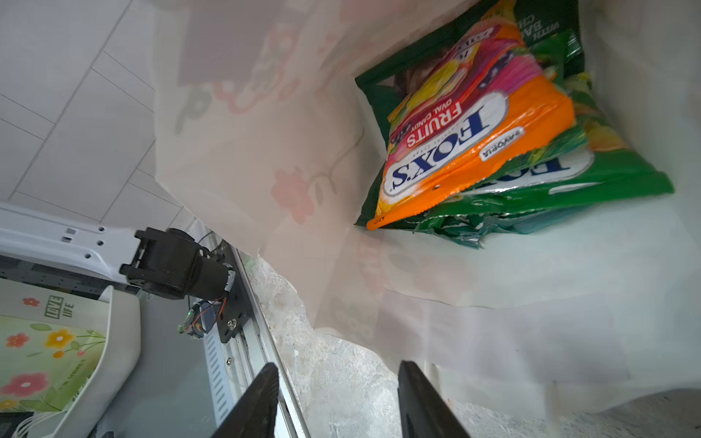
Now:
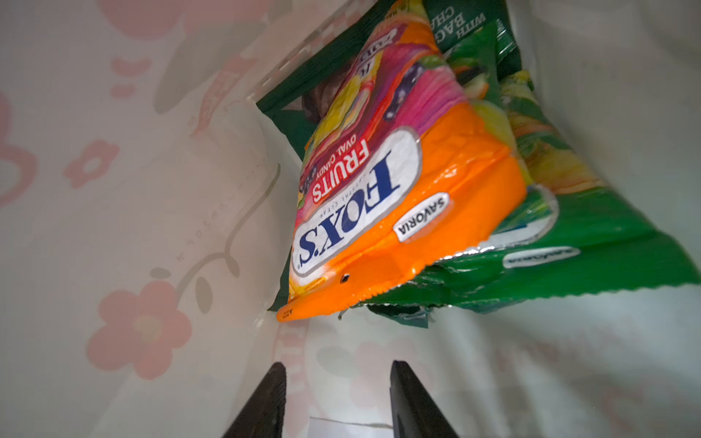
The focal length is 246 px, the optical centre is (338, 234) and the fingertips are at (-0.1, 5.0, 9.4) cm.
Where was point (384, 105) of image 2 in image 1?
[479, 78]
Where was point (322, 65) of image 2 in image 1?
[416, 52]
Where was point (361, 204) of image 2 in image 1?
[454, 141]
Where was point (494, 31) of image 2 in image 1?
[566, 38]
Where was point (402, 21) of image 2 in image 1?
[497, 22]
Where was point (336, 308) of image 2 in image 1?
[428, 206]
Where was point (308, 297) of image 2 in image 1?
[399, 207]
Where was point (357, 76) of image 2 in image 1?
[455, 59]
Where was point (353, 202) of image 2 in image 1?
[445, 142]
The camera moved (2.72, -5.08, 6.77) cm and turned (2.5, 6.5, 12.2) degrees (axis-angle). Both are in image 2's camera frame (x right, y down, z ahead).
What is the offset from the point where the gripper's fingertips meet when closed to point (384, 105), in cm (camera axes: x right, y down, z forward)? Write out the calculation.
Same point in image 1: (479, 78)
Lens distortion: small, but non-square pixels can throw off triangulation
Estimated depth ≈ 11.6 cm
Right of the camera ≈ 2.2 cm
Down from the camera ≈ -5.7 cm
From the fingertips = (right, down, depth) - fingertips = (2.2, -5.7, 11.6) - (-0.1, 5.0, 9.4) = (2.3, -10.7, 2.2) cm
Between the fingers? no
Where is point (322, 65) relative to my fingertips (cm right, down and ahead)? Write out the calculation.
Same point in image 1: (416, 52)
Lens distortion: small, but non-square pixels can throw off triangulation
Estimated depth ≈ 18.2 cm
Right of the camera ≈ -1.1 cm
Down from the camera ≈ -11.8 cm
From the fingertips = (right, down, depth) - fingertips = (-1.1, -11.8, 18.2) - (-0.1, 5.0, 9.4) = (-1.0, -16.8, 8.8) cm
Between the fingers? no
